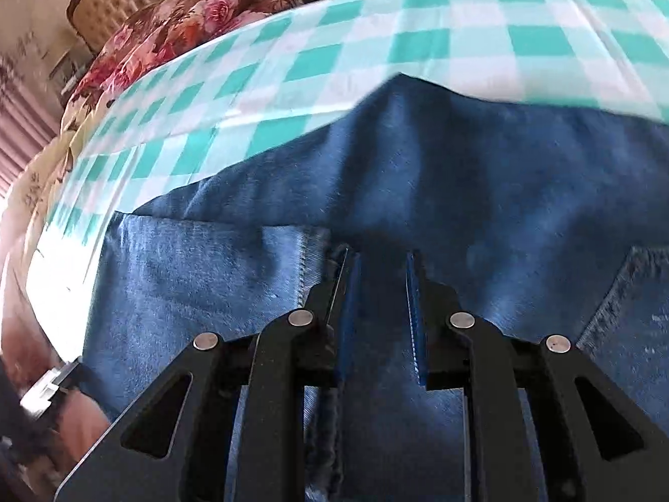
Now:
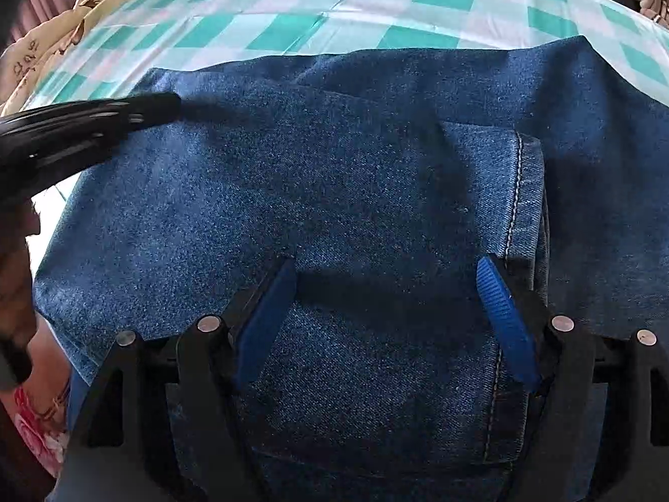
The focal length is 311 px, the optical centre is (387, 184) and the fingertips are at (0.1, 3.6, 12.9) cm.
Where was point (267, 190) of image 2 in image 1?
[175, 299]
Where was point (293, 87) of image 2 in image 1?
[179, 223]
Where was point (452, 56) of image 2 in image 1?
[280, 154]
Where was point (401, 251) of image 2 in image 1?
[240, 332]
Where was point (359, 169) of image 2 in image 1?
[216, 278]
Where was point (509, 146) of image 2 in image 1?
[297, 242]
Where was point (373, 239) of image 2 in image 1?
[225, 326]
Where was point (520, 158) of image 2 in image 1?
[304, 251]
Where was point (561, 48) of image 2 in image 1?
[370, 104]
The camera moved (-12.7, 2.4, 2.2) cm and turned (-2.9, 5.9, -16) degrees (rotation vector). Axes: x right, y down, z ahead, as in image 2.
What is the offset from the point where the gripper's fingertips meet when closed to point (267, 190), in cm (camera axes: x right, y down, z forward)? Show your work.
Same point in image 1: (175, 299)
Lens distortion: too large to triangulate
Estimated depth: about 13.5 cm
Right of the camera: about -5.5 cm
Down from the camera: about 0.3 cm
Offset = (right, down, depth) - fingertips = (-5.5, 0.3, 13.5) - (0.1, 3.6, 12.9) = (-5.6, -3.3, 0.6) cm
Would the fingertips close on that exact spot? no
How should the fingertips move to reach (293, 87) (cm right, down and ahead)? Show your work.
Same point in image 1: (179, 223)
Lens distortion: too large to triangulate
Estimated depth: about 15.8 cm
Right of the camera: about -5.1 cm
Down from the camera: about -5.3 cm
Offset = (right, down, depth) - fingertips = (-5.1, -5.3, 15.8) - (0.1, 3.6, 12.9) = (-5.2, -8.9, 2.9) cm
Would the fingertips close on that exact spot? no
